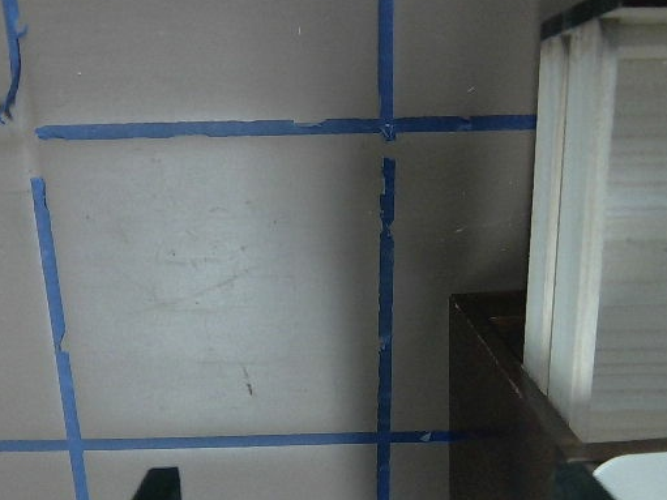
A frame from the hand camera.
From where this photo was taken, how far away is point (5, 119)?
Roughly 41 cm
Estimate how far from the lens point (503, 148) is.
Roughly 43 cm
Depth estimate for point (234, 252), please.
Roughly 44 cm
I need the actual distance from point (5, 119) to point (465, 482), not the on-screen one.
Roughly 41 cm
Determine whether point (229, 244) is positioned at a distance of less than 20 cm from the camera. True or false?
False
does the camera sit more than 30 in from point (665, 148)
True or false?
False
